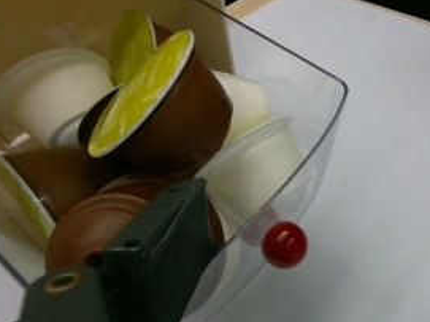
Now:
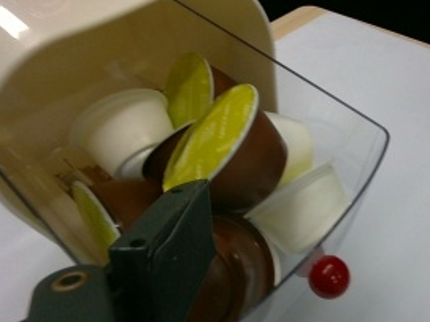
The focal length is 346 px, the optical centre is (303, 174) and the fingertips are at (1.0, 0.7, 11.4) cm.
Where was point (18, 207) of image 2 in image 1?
out of view
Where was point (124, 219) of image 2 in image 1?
[50, 192]
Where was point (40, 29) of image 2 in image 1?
out of view
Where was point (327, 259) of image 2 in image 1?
[282, 225]
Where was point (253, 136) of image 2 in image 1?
[184, 85]
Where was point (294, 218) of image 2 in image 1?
[244, 182]
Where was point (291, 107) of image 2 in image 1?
[248, 67]
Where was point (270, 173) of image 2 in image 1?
[212, 129]
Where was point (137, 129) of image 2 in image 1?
[72, 93]
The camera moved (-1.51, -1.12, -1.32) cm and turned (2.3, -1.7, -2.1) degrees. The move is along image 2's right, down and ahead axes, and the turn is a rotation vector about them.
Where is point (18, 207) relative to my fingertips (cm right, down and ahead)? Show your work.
Match in image 1: out of view, so can't triangulate
Depth ~ 11.6 cm
Right of the camera = (x - centre x) * depth / focal length = (18 - 303) * 11.6 / 346 = -9.6 cm
Down from the camera = (y - centre y) * depth / focal length = (207 - 174) * 11.6 / 346 = 1.1 cm
Offset = (right, down, depth) - fingertips = (-9.6, 1.1, 11.6) - (1.0, 0.7, 11.4) = (-10.6, 0.4, 0.2) cm
Between the fingers? no
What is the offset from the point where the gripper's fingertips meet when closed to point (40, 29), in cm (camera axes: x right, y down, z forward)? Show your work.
Match in image 1: out of view, so can't triangulate
Depth ~ 10.3 cm
Right of the camera = (x - centre x) * depth / focal length = (40 - 303) * 10.3 / 346 = -7.8 cm
Down from the camera = (y - centre y) * depth / focal length = (29 - 174) * 10.3 / 346 = -4.3 cm
Offset = (right, down, depth) - fingertips = (-7.8, -4.3, 10.3) - (1.0, 0.7, 11.4) = (-8.8, -5.0, -1.1) cm
Between the fingers? no
